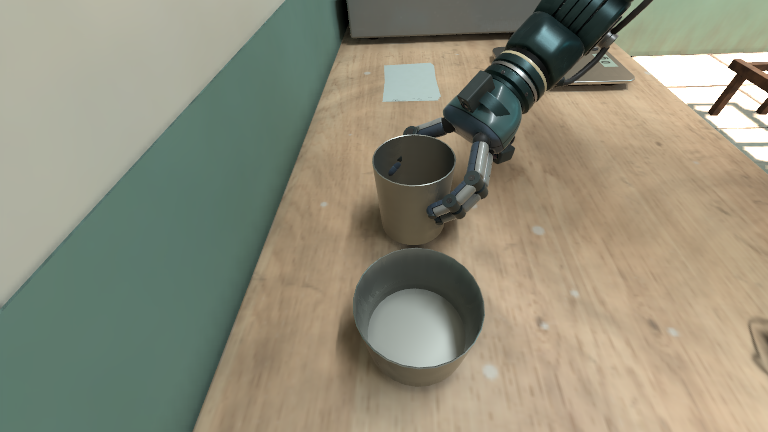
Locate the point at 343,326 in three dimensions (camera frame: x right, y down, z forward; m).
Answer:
(-0.038, 0.102, 0.296)

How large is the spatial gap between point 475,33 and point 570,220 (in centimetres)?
56.4

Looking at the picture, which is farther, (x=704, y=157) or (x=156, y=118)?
(x=704, y=157)

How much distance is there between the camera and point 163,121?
221 mm

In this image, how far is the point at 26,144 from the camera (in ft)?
0.464

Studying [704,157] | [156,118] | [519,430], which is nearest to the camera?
[156,118]

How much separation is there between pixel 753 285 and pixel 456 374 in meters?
0.299

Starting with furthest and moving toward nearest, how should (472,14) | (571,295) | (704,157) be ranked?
1. (472,14)
2. (704,157)
3. (571,295)

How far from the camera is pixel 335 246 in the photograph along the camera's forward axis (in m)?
0.360

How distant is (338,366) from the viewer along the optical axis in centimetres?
27.3

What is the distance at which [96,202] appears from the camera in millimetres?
173

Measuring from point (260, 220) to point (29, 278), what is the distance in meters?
0.222

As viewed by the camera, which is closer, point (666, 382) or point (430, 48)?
point (666, 382)

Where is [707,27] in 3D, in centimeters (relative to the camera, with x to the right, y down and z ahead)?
(251.1, -146.3, 248.4)

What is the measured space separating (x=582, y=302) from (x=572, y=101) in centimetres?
39.2

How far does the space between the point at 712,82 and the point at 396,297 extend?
3.254 m

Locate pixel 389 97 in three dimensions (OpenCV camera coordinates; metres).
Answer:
(0.010, -0.217, 0.585)

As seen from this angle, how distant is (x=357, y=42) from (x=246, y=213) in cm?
62.4

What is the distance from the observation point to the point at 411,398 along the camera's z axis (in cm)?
25.3

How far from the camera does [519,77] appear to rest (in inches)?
11.49

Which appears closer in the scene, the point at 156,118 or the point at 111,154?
the point at 111,154

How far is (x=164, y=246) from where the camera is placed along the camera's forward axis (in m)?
0.219

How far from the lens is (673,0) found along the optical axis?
236.8 centimetres
